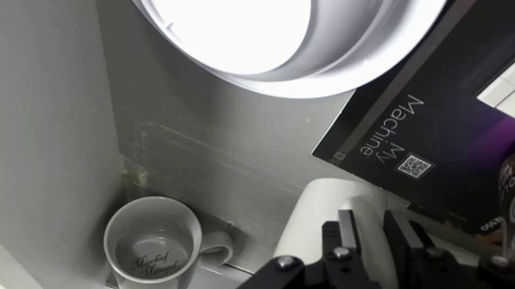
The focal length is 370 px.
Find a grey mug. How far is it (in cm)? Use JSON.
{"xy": [154, 242], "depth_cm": 44.0}
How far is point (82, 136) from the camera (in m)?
0.263
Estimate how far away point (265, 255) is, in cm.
43.5
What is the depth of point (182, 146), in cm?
30.4
